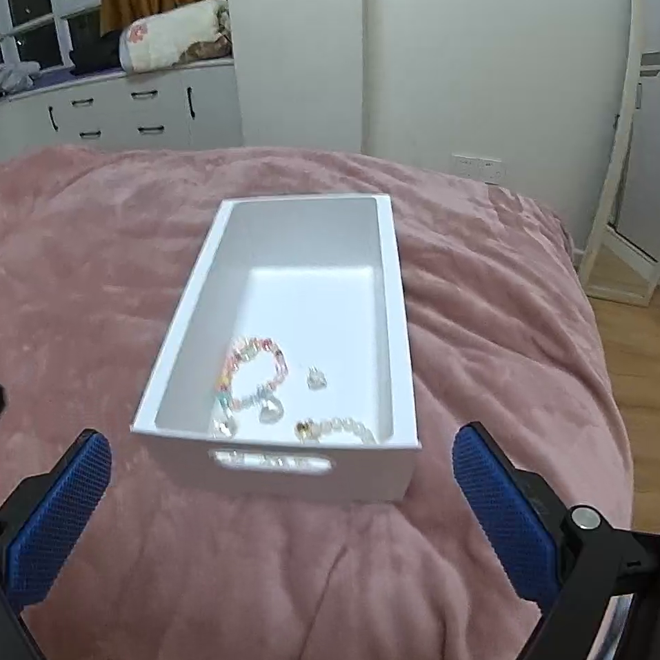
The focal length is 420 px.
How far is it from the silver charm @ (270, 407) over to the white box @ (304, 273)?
Approx. 186 millimeters.
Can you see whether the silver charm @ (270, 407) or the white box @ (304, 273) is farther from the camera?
The white box.
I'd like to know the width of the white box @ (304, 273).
Approx. 182 millimeters.
